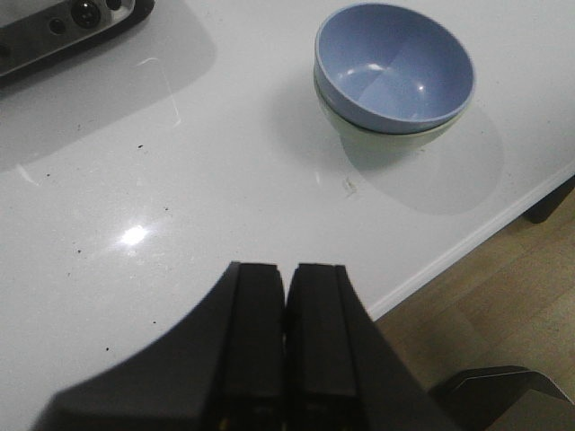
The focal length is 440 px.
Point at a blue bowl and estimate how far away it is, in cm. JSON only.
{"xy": [392, 71], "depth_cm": 41.5}
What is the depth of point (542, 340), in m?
1.041
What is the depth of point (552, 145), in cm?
39.5
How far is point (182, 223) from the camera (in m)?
0.376
